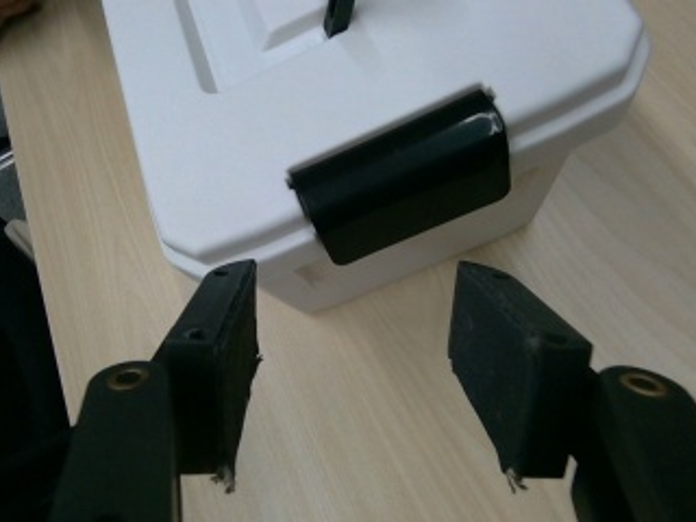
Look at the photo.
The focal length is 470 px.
| the black latch at 418,177 span across | 36 mm. |
| camera range to the white storage box at 281,114 | 166 mm. |
| the black latch at 418,177 longest visible dimension | 64 mm. |
| the black latch at 418,177 depth | 149 mm. |
